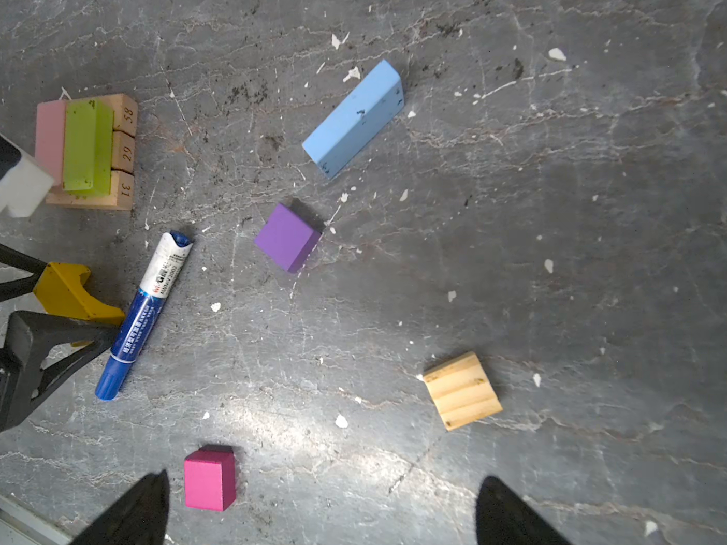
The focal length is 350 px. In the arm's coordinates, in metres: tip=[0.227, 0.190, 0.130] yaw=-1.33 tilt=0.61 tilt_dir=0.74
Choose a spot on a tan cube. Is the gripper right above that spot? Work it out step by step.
Tan cube: pixel (463, 391)
Going straight down, the gripper lands at: (382, 393)
Offset right in the picture ≈ 0.045 m
Offset up in the picture ≈ 0.006 m
Picture right, in the arm's axes = (cos(yaw), sin(yaw)) = (cos(-1.33), sin(-1.33)) = (0.238, -0.971)
Picture up, in the arm's axes = (-sin(yaw), cos(yaw)) = (0.971, 0.238)
Move = offset right * picture right + offset up * picture up = 0.045 * (0.238, -0.971) + 0.006 * (0.971, 0.238) = (0.017, -0.042) m
Target = tip + move = (0.227, 0.190) + (0.017, -0.042) = (0.244, 0.148) m
Length of the move = sqrt(0.017^2 + (-0.042)^2) = 0.045 m
Lined up (within 0.02 m)? 0.045 >= 0.02, so no
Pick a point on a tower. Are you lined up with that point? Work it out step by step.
Tower: pixel (85, 145)
Going straight down, the gripper lands at: (382, 393)
Offset right in the picture ≈ -0.202 m
Offset up in the picture ≈ 0.157 m
Picture right, in the arm's axes = (cos(yaw), sin(yaw)) = (cos(-1.33), sin(-1.33)) = (0.238, -0.971)
Picture up, in the arm's axes = (-sin(yaw), cos(yaw)) = (0.971, 0.238)
Move = offset right * picture right + offset up * picture up = -0.202 * (0.238, -0.971) + 0.157 * (0.971, 0.238) = (0.104, 0.234) m
Target = tip + move = (0.227, 0.190) + (0.104, 0.234) = (0.331, 0.424) m
Length of the move = sqrt(0.104^2 + 0.234^2) = 0.256 m
Lined up (within 0.02 m)? 0.256 >= 0.02, so no
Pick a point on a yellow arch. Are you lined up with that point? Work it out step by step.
Yellow arch: pixel (72, 298)
Going straight down, the gripper lands at: (382, 393)
Offset right in the picture ≈ -0.220 m
Offset up in the picture ≈ 0.056 m
Picture right, in the arm's axes = (cos(yaw), sin(yaw)) = (cos(-1.33), sin(-1.33)) = (0.238, -0.971)
Picture up, in the arm's axes = (-sin(yaw), cos(yaw)) = (0.971, 0.238)
Move = offset right * picture right + offset up * picture up = -0.220 * (0.238, -0.971) + 0.056 * (0.971, 0.238) = (0.002, 0.227) m
Target = tip + move = (0.227, 0.190) + (0.002, 0.227) = (0.229, 0.417) m
Length of the move = sqrt(0.002^2 + 0.227^2) = 0.227 m
Lined up (within 0.02 m)? 0.227 >= 0.02, so no
